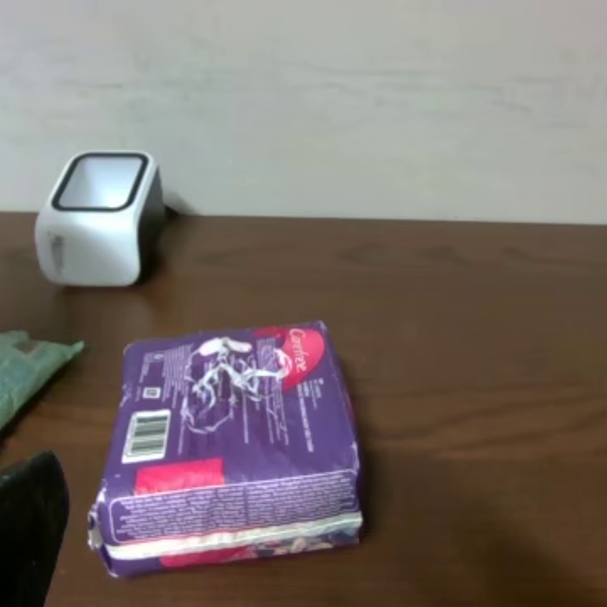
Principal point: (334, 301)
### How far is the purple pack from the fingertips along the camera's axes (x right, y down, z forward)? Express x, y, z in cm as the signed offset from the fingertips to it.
(-4.3, 4.1, 12.6)

